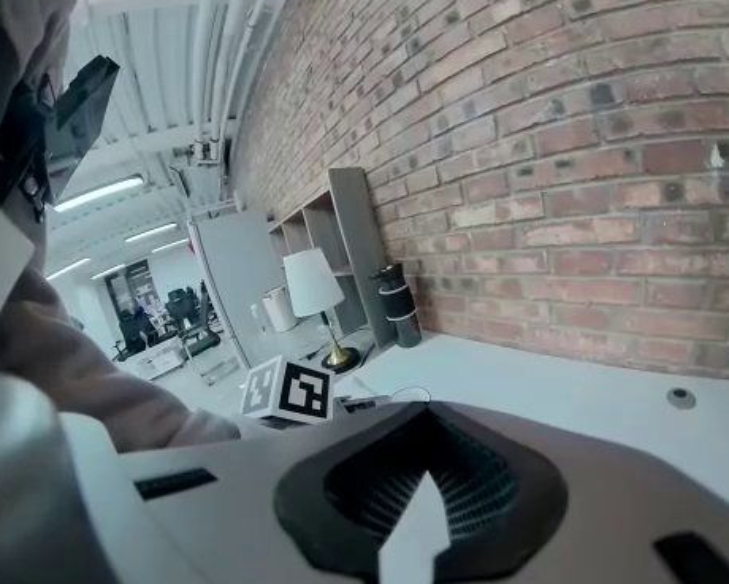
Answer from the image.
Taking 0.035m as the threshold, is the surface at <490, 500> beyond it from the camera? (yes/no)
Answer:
yes
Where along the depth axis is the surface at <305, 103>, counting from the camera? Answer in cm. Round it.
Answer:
94cm
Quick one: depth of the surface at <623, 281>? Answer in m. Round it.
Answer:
0.26m
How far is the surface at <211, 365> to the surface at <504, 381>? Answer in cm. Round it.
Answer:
376cm
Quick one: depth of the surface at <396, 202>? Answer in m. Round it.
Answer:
0.69m
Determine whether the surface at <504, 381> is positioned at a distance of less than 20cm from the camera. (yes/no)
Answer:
no
